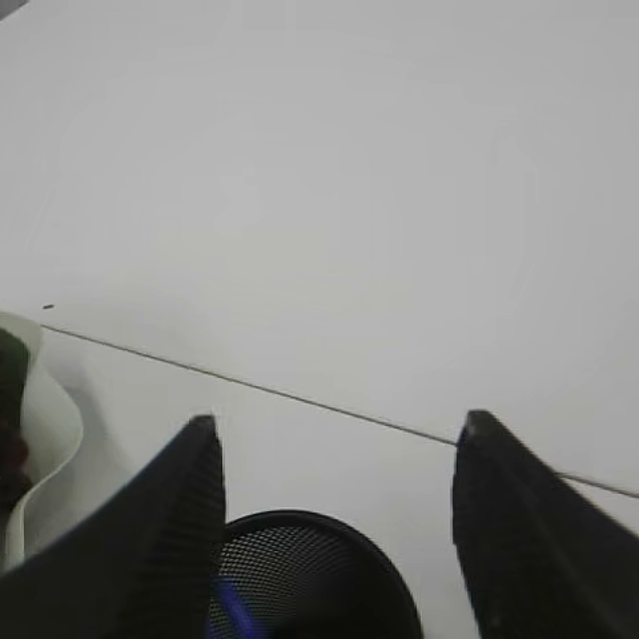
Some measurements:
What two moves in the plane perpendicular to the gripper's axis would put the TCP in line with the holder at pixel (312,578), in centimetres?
left by 0.6 centimetres; down by 9.2 centimetres
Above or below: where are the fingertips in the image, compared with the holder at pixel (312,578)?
above
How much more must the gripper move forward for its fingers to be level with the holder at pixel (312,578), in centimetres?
5.0 centimetres
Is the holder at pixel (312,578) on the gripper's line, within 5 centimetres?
no
